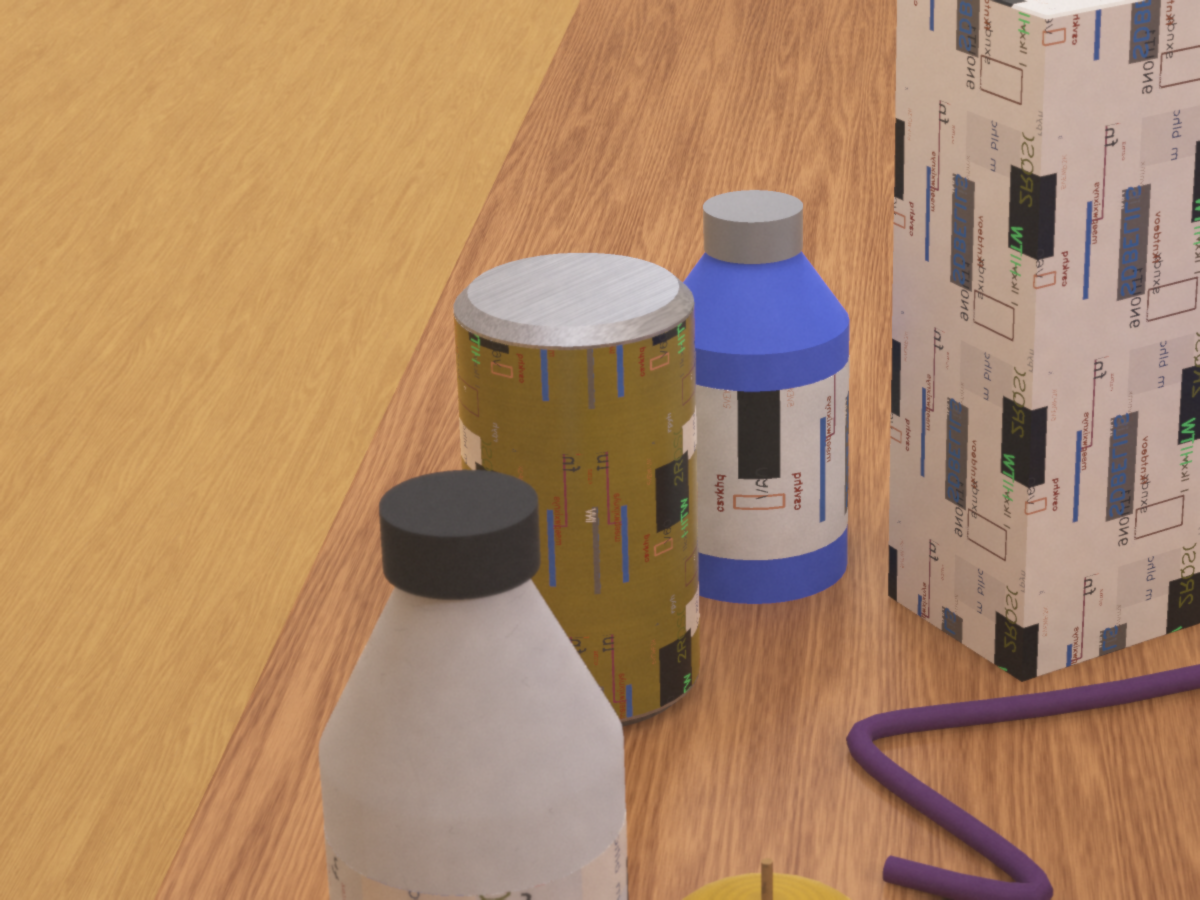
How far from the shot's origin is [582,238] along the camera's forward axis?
3.806 ft

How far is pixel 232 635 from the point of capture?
99.52 inches

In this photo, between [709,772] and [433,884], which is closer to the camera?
[433,884]

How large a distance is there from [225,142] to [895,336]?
3.208 metres

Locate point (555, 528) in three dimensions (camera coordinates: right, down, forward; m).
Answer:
(-0.012, 0.021, 0.747)

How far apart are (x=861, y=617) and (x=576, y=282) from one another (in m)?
0.151

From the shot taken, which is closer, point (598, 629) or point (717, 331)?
point (598, 629)

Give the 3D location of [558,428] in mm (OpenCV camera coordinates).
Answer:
(-11, -6, 735)

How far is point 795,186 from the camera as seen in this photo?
1.216 m

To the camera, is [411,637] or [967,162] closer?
[411,637]

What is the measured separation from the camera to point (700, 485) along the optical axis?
0.836 meters

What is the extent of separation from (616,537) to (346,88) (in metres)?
3.487

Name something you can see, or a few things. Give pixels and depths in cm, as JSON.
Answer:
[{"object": "can", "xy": [596, 454], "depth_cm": 73.8}]

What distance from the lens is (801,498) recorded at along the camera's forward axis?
834 millimetres

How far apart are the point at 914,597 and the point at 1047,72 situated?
0.601 ft

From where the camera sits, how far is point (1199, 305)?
2.555ft

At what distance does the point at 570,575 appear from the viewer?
0.752m

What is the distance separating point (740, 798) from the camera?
0.740 metres
